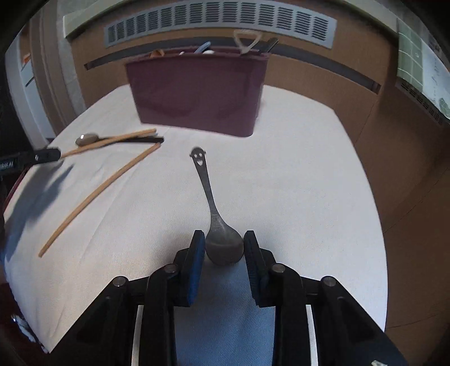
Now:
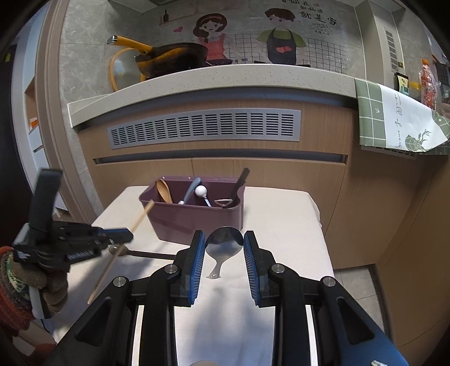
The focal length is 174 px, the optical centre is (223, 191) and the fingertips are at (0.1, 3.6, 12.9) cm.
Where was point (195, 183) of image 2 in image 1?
[202, 46]
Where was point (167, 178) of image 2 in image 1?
[166, 49]
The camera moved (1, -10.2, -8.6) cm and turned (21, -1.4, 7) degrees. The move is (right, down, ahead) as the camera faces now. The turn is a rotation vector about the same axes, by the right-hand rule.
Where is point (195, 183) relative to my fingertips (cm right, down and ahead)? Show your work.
Match in image 1: (202, 46)
Lens distortion: too large to triangulate
Depth by eye ≈ 32.1 cm
Right of the camera ≈ -5.4 cm
Down from the camera ≈ -1.5 cm
Offset = (right, down, depth) - fingertips = (-5.4, -1.5, 32.1) - (0.1, 3.6, 12.9) = (-5.5, -5.1, 19.2) cm
If I closed now, would that point be between the fingertips? no
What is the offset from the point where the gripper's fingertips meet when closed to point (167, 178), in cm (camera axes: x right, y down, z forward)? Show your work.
Match in image 1: (166, 49)
Lens distortion: too large to triangulate
Depth by eye ≈ 35.1 cm
Right of the camera ≈ -12.0 cm
Down from the camera ≈ -2.6 cm
Offset = (right, down, depth) - fingertips = (-12.0, -2.6, 35.1) - (0.1, 3.6, 12.9) = (-12.1, -6.2, 22.2) cm
If I closed now, would that point be between the fingertips? no
